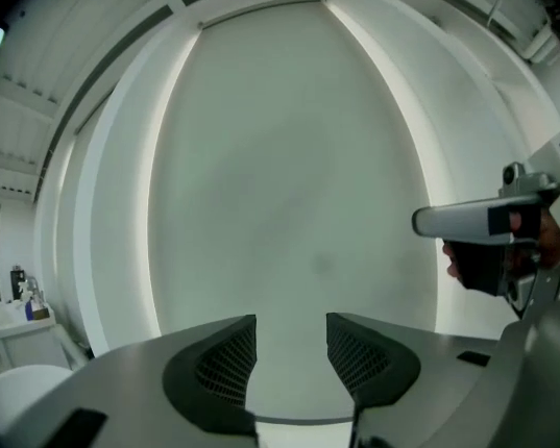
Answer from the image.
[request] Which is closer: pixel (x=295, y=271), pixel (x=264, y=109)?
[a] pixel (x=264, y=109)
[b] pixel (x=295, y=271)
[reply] [b] pixel (x=295, y=271)
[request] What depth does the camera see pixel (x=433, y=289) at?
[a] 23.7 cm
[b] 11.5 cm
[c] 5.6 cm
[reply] [a] 23.7 cm
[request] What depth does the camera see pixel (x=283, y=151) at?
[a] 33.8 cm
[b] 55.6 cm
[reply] [a] 33.8 cm
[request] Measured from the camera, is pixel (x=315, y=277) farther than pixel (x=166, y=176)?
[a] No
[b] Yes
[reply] [a] No
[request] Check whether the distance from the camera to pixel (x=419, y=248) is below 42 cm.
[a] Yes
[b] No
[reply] [a] Yes
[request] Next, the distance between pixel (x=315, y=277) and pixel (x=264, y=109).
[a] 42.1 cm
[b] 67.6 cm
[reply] [a] 42.1 cm
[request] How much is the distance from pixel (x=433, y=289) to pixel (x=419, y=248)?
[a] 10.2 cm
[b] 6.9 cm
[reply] [a] 10.2 cm
